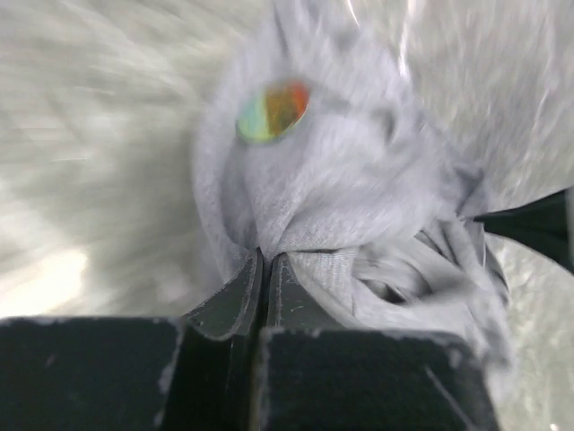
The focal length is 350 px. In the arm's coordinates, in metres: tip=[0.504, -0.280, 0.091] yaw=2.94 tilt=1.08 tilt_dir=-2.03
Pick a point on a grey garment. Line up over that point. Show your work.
Grey garment: at (397, 238)
Spot straight below the gripper: (229, 260)
Gap right in the image ≈ 0.110 m
Gap up in the image ≈ 0.016 m
Image right, in the arm's axes = (cos(yaw), sin(yaw)) = (cos(2.94), sin(2.94)) = (-0.980, 0.200)
Image up, in the arm's axes = (-sin(yaw), cos(yaw)) = (-0.200, -0.980)
Move = gap right · image right + gap up · image up = 0.110 · (-0.980, 0.200) + 0.016 · (-0.200, -0.980) = (-0.111, 0.006) m
Target = tip + move = (0.504, -0.280) + (-0.111, 0.006) = (0.393, -0.274) m
Length of the move = √((-0.111)² + 0.006²) = 0.111 m
Lined up before moving (within 0.02 m)? 0.111 ≥ 0.02, so no
